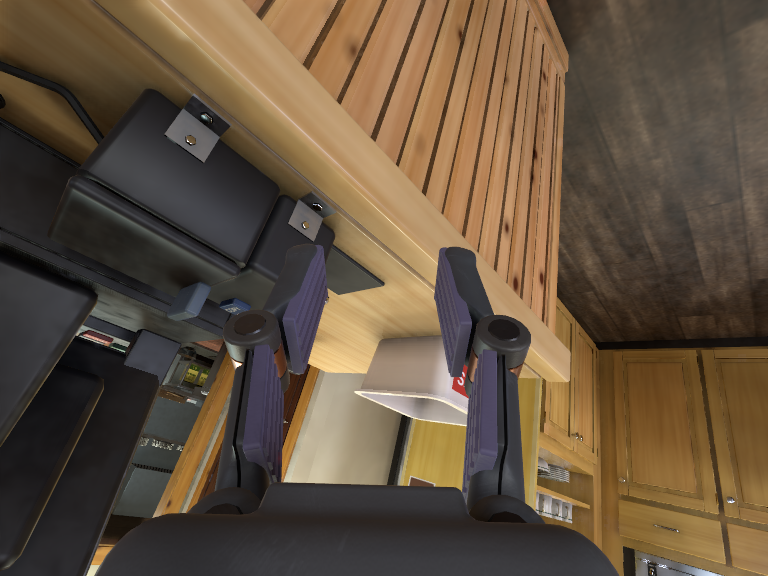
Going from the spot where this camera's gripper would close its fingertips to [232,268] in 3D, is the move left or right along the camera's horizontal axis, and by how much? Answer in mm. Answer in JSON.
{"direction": "left", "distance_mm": 117}

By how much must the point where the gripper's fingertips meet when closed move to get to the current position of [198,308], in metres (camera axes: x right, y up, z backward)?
(-0.154, -0.016, -0.170)

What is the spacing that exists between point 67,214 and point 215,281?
0.106 metres

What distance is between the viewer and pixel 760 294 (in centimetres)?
168.9

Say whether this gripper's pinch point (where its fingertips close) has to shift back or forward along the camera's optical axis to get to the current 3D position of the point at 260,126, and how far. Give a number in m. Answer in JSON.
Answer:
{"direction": "forward", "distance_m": 0.137}

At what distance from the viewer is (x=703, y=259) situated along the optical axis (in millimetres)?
1580

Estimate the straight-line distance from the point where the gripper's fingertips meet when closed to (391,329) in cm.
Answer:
46.2

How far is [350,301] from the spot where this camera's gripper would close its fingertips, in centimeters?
39.8

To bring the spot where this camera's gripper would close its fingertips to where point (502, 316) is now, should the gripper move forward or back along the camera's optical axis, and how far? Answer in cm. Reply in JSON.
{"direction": "back", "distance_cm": 3.1}

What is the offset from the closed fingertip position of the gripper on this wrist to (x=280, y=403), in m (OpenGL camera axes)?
(-0.028, -0.031, 0.032)

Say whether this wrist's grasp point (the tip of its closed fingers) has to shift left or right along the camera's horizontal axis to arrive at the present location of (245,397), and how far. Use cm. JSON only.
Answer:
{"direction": "left", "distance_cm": 3.0}

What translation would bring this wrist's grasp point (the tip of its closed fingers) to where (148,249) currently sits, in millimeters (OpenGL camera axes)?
(-178, 31, -143)

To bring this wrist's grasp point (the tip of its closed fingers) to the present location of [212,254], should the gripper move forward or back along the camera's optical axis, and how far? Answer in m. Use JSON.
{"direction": "forward", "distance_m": 0.140}

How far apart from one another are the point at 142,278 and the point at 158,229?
0.124m

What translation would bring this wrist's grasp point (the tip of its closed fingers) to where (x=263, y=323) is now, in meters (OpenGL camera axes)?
(-0.032, -0.008, 0.035)

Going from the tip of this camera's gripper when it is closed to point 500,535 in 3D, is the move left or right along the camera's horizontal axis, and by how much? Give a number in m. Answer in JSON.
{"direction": "right", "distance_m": 0.017}

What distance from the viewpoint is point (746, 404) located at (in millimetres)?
1842

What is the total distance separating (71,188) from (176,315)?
0.126m

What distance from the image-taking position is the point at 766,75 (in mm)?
944

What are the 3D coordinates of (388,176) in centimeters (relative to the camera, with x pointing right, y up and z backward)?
(0.4, 10.3, -33.7)
